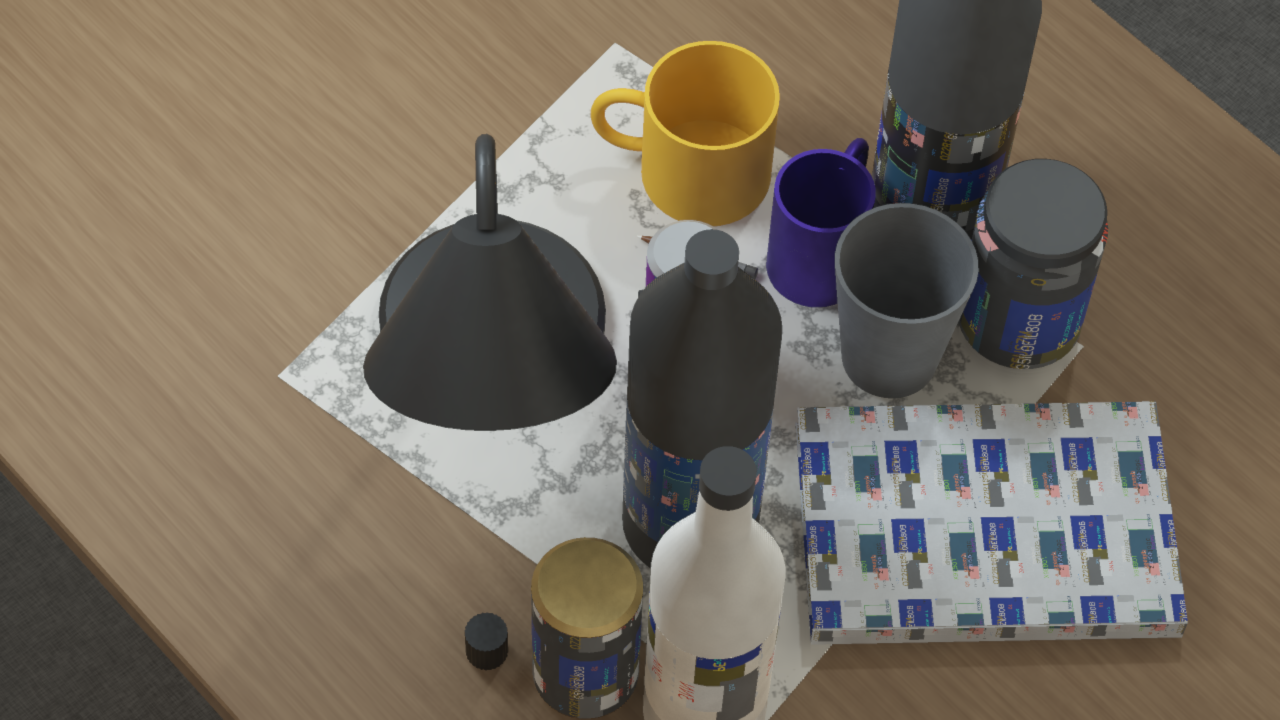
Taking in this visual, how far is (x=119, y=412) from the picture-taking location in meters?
1.937

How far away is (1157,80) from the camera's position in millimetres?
2098

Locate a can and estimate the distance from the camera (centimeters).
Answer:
[586, 627], 172.8 centimeters

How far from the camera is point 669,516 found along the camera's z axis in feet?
5.954

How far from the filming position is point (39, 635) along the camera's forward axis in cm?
267.7

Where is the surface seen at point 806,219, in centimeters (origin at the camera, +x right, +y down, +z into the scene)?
(11.3, -9.5, 201.2)

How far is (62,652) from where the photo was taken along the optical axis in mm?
2669

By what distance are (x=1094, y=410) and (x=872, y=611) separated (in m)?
0.211

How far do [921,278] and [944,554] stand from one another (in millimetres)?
190

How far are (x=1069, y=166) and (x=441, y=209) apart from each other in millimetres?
431

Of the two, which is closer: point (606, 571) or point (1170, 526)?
point (606, 571)

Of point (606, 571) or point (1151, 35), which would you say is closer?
point (606, 571)

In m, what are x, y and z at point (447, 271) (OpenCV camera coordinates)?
(-0.110, -0.051, 1.697)

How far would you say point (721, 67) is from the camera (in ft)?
6.598

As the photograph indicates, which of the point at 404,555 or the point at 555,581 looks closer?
the point at 555,581

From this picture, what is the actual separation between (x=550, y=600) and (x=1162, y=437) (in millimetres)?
456

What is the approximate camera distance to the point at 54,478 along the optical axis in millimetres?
1910

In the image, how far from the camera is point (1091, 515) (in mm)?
1889

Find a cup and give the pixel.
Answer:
[901, 283]
